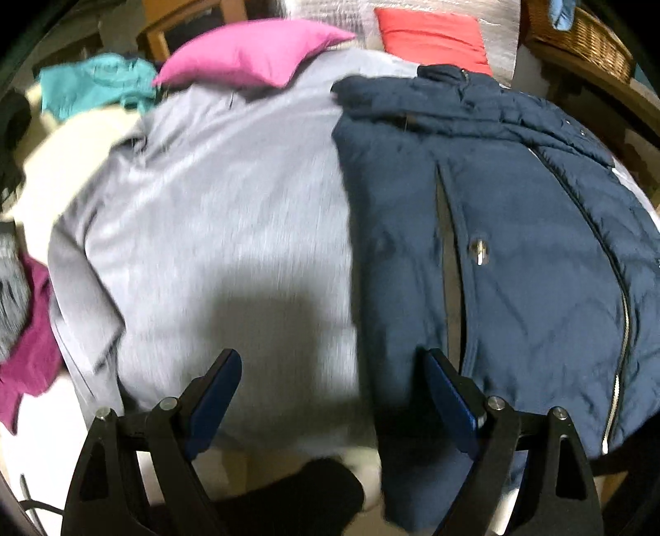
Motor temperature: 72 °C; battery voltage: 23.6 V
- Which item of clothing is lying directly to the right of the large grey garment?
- A navy padded jacket is lying directly to the right of the grey garment.
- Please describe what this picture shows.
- A wrist-camera view shows an open black gripper over a grey garment and a navy padded jacket laid out side by side, with pink and red cushions behind them and other clothes at the left.
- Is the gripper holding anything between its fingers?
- No, the gripper's fingers are open with nothing held between them.
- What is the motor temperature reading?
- The motor temperature reads 72 °C.
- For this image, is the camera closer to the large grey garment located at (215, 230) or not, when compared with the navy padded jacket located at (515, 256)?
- No.
